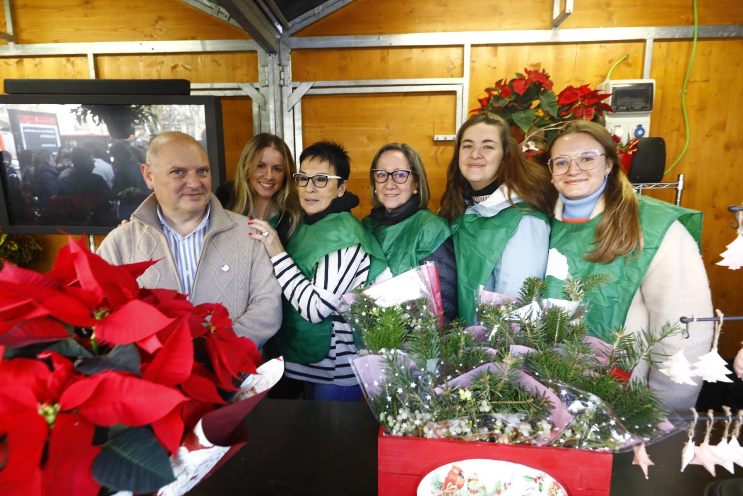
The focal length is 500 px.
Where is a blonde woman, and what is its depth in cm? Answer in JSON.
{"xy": [626, 252], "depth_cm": 108.0}
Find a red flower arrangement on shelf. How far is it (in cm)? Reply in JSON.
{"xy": [540, 107], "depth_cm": 166.7}
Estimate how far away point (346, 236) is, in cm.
122.7
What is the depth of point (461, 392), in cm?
55.9
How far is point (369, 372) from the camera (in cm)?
61.0
